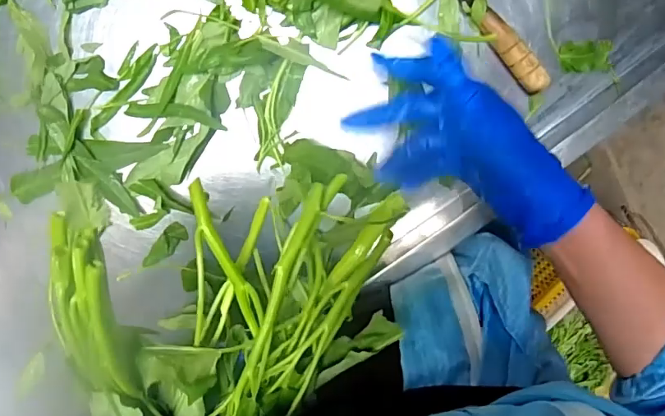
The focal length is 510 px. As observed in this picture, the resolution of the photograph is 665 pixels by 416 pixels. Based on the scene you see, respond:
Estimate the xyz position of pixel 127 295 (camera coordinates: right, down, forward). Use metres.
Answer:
(-0.213, 0.089, 0.491)

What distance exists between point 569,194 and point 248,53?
27.3 cm

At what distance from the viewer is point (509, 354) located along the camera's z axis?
348mm

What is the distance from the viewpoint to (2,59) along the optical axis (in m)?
0.433

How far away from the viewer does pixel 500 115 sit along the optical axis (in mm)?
279

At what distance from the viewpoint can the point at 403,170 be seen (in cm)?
33.9

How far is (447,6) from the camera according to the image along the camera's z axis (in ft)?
1.381

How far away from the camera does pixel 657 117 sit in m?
1.250

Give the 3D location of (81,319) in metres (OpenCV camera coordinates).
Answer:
(-0.122, 0.053, 0.221)

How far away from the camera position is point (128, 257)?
47.8 centimetres

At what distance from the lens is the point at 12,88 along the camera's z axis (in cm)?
43.4

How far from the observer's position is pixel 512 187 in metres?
0.283

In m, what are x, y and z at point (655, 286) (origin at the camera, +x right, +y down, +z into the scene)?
(0.202, 0.045, 0.267)
